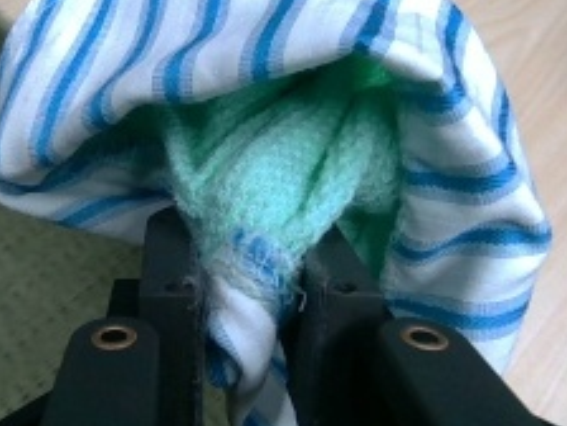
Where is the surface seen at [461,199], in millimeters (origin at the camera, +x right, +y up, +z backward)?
(29, 2, -98)

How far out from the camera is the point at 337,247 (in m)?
0.094

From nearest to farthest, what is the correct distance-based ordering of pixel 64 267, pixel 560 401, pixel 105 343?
pixel 105 343
pixel 64 267
pixel 560 401

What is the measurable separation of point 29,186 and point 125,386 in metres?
0.059

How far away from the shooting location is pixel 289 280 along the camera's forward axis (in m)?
0.090

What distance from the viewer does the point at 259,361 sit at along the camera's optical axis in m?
0.089

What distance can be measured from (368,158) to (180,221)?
35mm

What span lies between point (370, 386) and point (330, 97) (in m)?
0.048

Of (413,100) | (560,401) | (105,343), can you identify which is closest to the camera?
(105,343)

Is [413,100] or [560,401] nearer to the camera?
[413,100]

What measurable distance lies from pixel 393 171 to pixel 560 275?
0.314 m

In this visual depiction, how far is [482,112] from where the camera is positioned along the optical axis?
0.299ft

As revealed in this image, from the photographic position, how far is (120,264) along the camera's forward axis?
31.5cm

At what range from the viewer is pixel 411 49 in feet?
0.262

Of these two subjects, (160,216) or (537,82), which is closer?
(160,216)

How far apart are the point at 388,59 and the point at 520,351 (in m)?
0.310

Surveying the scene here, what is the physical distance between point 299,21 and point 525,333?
12.57 inches

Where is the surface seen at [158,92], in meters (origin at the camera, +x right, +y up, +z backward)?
(-0.019, 0.019, -0.083)

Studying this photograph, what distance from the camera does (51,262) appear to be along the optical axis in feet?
1.007

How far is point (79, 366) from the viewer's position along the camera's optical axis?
62mm

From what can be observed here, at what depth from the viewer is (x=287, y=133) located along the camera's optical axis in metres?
0.095

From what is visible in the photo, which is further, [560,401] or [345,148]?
[560,401]

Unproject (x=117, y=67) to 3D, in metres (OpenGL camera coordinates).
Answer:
(-0.028, 0.024, -0.088)
